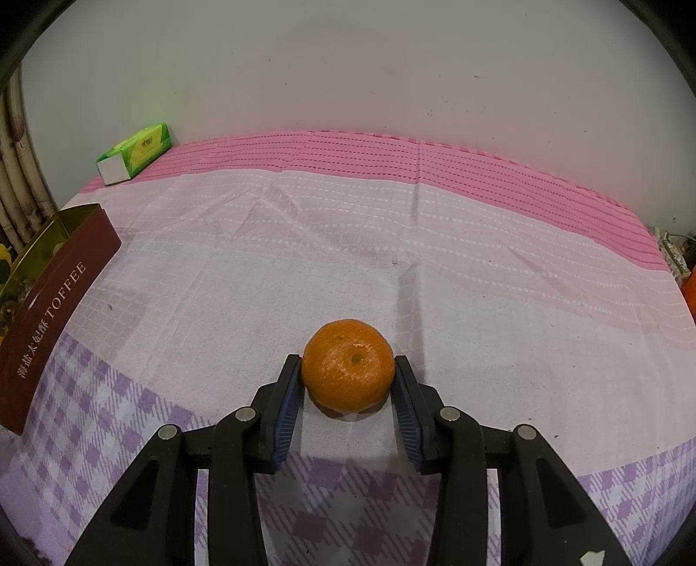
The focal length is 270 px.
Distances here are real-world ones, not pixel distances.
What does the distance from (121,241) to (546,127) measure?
0.552 m

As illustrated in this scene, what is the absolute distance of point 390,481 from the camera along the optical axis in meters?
0.090

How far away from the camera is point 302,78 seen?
285 millimetres

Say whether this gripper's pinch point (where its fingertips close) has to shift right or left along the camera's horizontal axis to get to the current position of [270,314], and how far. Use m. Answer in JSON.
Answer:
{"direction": "left", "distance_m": 0.042}

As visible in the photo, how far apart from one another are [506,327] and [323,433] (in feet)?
0.381

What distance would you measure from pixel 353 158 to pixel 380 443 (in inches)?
11.23

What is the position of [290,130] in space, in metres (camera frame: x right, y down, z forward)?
(-0.086, -0.255, 0.352)

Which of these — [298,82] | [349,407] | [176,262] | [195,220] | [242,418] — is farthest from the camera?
[298,82]

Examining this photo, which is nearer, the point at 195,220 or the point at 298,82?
the point at 195,220

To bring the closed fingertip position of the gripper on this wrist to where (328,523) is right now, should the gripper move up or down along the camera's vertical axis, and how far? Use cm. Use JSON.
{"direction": "down", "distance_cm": 5.5}

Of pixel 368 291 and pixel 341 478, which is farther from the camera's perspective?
pixel 368 291

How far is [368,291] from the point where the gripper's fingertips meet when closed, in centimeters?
4.7

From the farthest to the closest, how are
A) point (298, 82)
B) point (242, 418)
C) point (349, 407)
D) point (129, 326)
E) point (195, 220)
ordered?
point (298, 82), point (195, 220), point (129, 326), point (349, 407), point (242, 418)

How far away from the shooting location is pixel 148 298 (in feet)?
0.495

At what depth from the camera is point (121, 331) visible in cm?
13.2

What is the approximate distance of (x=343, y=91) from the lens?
0.294 metres

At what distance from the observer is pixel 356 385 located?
94 millimetres

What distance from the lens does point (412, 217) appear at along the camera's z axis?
0.663 ft

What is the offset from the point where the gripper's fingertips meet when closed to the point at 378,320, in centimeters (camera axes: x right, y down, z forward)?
(1.6, -2.3, 1.2)

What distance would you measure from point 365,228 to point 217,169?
0.224m

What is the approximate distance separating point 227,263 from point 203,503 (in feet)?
0.481

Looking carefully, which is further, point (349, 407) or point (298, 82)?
point (298, 82)

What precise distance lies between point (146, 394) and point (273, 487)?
0.085 meters

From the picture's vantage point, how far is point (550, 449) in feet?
0.168

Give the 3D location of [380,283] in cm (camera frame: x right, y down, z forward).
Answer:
(2.1, -0.7, 15.7)

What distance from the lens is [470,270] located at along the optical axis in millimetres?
166

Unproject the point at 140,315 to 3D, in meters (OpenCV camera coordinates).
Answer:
(-0.138, 0.014, 0.141)
